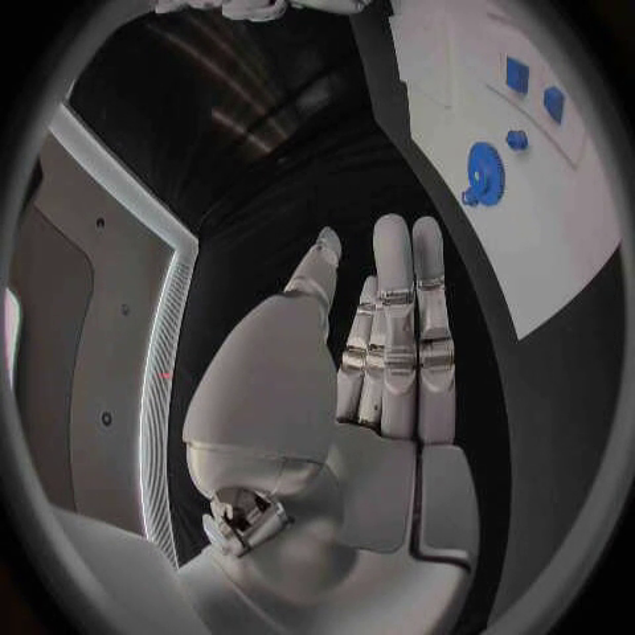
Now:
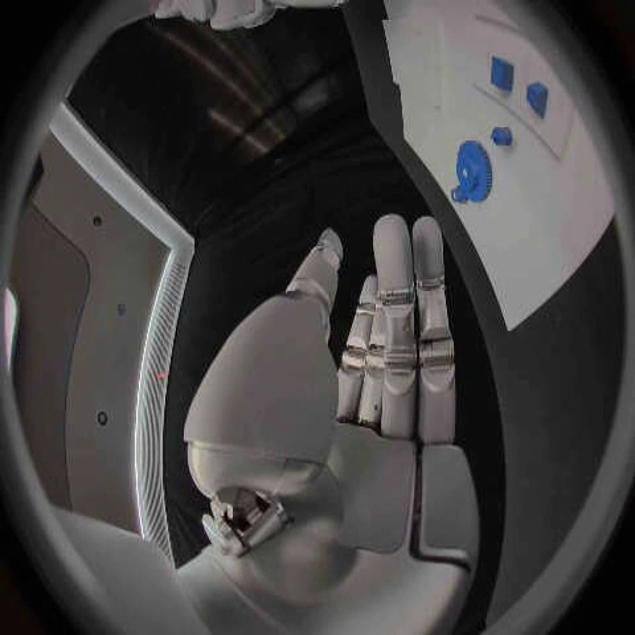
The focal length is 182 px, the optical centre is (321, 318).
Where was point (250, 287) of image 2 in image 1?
[254, 288]
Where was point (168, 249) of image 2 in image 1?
[172, 249]
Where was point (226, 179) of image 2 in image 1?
[229, 179]
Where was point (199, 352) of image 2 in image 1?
[202, 353]
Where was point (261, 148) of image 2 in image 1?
[264, 148]
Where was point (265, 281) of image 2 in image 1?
[268, 282]
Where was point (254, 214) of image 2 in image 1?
[257, 215]
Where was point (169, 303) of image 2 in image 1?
[173, 304]
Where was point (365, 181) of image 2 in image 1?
[370, 181]
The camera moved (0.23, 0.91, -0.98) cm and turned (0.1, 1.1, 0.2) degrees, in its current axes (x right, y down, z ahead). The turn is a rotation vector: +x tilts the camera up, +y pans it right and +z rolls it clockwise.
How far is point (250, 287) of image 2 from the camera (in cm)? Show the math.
Same point in image 1: (254, 288)
Lens distortion: small
With the camera's turn undone = (254, 288) rotated by (-0.1, -1.1, -0.2) degrees = (250, 288)
Disparity in y = 288 - 287 = 1 px, too small to triangulate
Depth ≈ 103.0 cm
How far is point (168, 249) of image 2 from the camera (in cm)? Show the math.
Same point in image 1: (172, 249)
Lens distortion: too large to triangulate
Depth ≈ 120.5 cm
